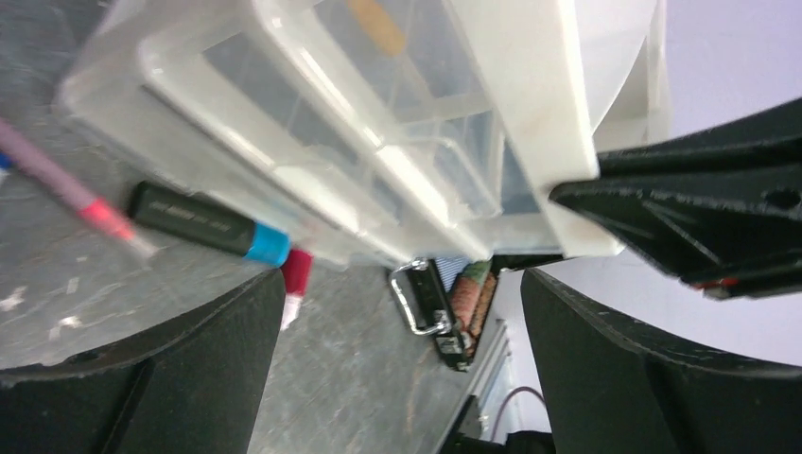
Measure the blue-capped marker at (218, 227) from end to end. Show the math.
Real size ~ 10.3 cm
Edges: (132, 199), (289, 250)
Apparent size = sqrt((289 - 132)**2 + (250 - 199)**2) = 165 px
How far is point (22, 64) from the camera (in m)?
0.185
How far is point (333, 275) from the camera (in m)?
0.366
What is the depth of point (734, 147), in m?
0.158
